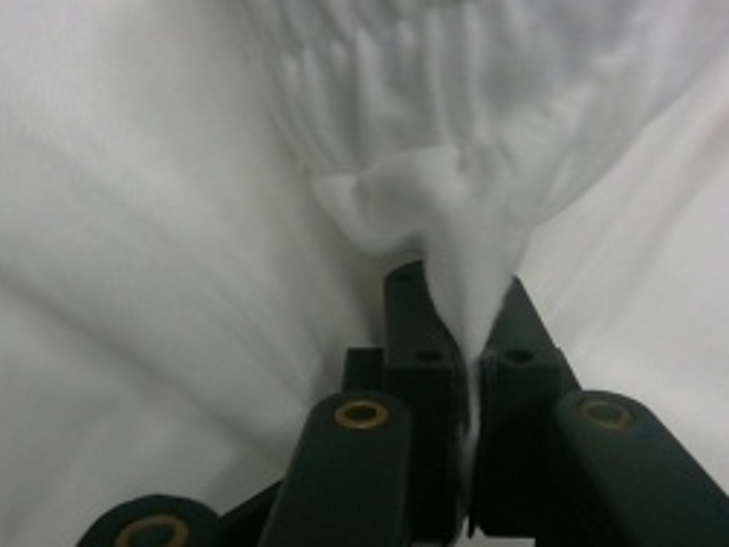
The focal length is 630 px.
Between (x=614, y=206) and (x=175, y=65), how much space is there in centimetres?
10.5

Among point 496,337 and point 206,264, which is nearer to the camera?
point 496,337

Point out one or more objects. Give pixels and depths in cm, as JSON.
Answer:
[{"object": "white fabric", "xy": [455, 238], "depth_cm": 10.1}]

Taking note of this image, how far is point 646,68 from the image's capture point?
150 millimetres

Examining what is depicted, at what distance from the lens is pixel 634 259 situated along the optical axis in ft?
0.461

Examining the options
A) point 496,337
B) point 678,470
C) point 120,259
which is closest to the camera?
point 678,470

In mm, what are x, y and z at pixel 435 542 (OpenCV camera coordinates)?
(9, 35, 80)

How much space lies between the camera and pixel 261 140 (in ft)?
0.468

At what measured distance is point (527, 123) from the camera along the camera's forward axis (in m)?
0.135

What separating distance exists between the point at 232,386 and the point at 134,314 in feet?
0.079

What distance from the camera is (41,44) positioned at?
14.3 centimetres

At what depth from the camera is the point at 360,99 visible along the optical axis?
0.439ft

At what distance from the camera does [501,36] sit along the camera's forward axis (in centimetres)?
13.9

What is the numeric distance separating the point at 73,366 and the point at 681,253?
5.25 inches

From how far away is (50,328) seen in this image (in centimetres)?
12.8

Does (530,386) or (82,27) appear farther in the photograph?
(82,27)

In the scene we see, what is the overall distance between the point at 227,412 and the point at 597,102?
4.17 inches

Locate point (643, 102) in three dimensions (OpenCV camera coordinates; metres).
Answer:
(0.067, -0.041, 0.149)
